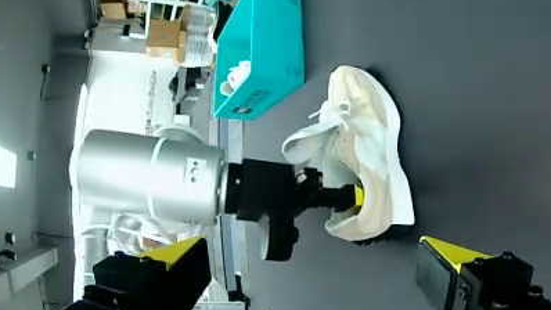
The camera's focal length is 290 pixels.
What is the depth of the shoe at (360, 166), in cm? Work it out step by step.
Physical size ≈ 21.4 cm
Endpoints: (323, 101), (394, 226)
Apparent size = √((394 - 323)² + (226 - 101)²) = 144 px
Distance from the camera = focal length · physical size / apparent size = 290 · 21.4 / 144 = 43.1 cm
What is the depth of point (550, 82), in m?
0.235
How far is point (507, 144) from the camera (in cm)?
28.1
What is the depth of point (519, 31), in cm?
26.4
